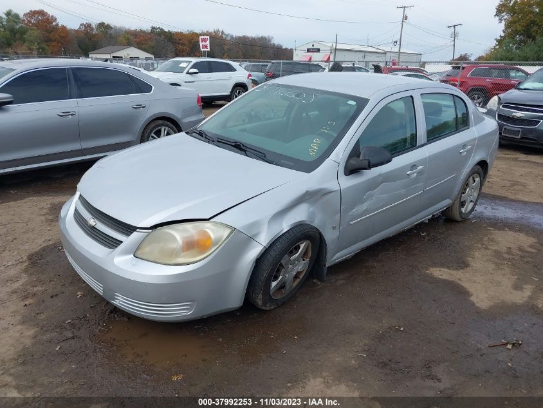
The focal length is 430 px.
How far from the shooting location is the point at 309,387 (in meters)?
2.53

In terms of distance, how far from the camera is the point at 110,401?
2.37 m

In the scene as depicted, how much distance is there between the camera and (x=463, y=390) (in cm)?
259

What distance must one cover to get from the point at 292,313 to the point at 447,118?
2.74m

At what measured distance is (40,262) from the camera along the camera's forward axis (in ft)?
12.7

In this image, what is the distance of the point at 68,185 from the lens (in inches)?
236

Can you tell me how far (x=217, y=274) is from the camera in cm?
266

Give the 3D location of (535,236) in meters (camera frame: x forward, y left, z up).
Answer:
(4.97, -3.02, -0.38)

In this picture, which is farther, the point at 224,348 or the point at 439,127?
the point at 439,127

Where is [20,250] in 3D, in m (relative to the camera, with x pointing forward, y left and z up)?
(4.08, 2.35, -0.43)

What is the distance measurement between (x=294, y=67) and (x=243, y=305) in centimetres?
1659

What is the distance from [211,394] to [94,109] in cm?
471

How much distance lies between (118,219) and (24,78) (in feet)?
12.7

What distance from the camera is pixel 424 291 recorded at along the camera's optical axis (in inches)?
144

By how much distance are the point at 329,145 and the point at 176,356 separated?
6.19ft

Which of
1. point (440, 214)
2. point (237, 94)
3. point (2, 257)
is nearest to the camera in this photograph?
point (2, 257)

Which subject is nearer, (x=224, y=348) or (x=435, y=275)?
(x=224, y=348)

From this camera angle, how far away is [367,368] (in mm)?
2720

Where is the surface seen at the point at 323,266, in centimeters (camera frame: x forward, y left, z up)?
(342, -41, -49)

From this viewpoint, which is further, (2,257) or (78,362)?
(2,257)

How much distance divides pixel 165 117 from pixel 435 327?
513cm

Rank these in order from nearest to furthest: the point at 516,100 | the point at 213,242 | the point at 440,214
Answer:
the point at 213,242, the point at 440,214, the point at 516,100

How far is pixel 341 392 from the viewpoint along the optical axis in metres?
2.52
